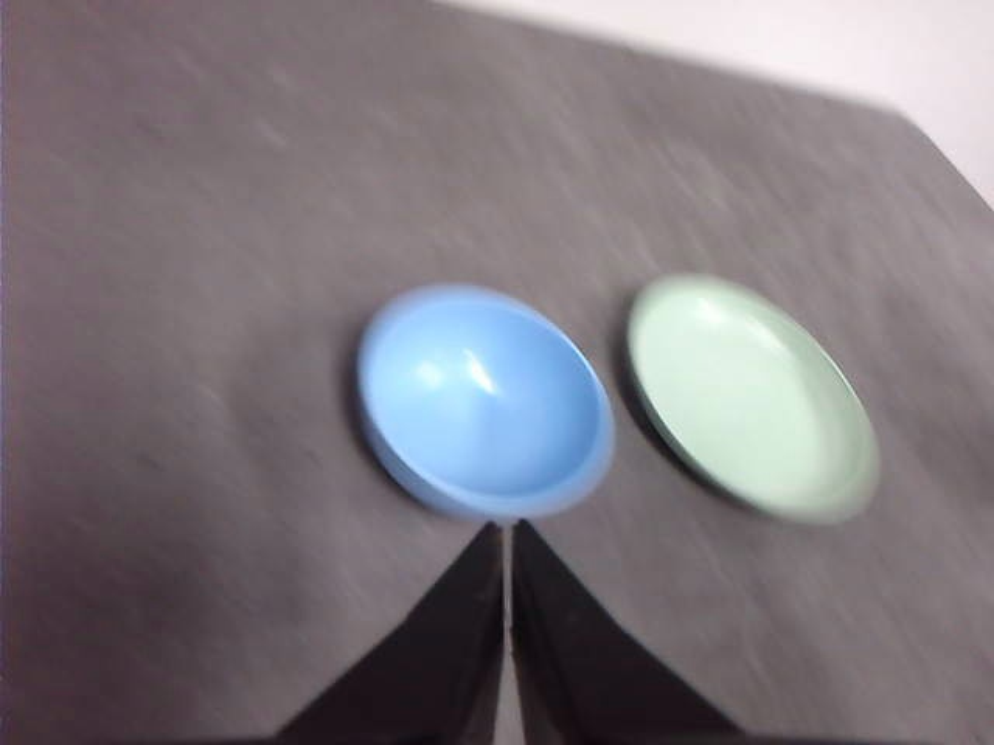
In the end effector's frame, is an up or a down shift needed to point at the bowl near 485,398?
Down.
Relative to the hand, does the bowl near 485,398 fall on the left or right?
Left.
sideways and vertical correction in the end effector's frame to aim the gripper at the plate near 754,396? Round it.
18 cm to the right, 13 cm down.
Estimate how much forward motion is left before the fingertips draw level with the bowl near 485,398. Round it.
28 cm.
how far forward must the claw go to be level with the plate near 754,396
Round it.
38 cm.
